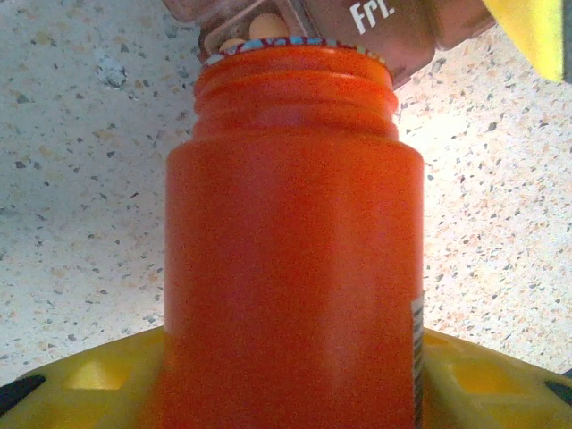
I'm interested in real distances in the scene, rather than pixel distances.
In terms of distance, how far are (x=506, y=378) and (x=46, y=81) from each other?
132mm

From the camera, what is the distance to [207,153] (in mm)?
52

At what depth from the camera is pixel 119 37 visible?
0.321ft

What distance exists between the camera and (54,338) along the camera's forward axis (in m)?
0.131

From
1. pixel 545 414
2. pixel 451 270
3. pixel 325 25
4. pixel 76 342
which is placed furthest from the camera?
pixel 451 270

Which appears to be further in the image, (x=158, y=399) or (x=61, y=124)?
(x=61, y=124)

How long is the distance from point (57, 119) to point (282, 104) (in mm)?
83

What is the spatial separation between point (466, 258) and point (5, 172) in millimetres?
182

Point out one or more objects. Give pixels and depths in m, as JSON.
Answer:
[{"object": "orange bottle", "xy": [290, 223], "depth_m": 0.050}]

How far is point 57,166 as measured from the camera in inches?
4.24

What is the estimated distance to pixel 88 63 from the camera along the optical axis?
9.9 cm

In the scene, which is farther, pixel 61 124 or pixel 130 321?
pixel 130 321

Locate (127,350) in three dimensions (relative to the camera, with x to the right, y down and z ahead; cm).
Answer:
(-3.2, 2.8, 7.0)

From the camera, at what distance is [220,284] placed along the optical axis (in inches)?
2.02

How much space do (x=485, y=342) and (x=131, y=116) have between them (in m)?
0.204

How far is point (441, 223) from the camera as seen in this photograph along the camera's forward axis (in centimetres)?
14.9

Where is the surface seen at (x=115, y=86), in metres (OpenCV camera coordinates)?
(-0.051, -0.038, 0.103)

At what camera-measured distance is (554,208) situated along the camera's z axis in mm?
161
